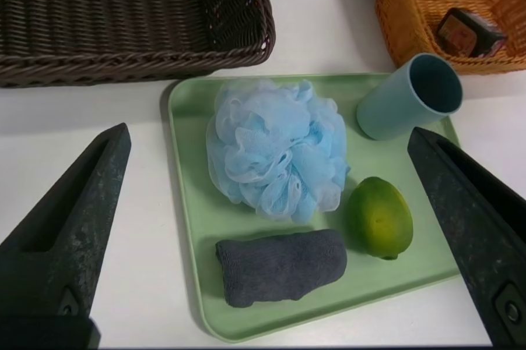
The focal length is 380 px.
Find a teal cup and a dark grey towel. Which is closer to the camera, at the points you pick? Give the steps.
Teal cup: at (406, 105), depth ≈ 38.9 cm
Dark grey towel: at (276, 266), depth ≈ 33.2 cm
Compare the depths: 33.2 < 38.9
Closer: dark grey towel
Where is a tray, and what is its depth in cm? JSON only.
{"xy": [377, 278], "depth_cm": 41.2}
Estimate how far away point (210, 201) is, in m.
0.383
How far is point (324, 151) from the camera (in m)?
0.320
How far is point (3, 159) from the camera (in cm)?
34.0
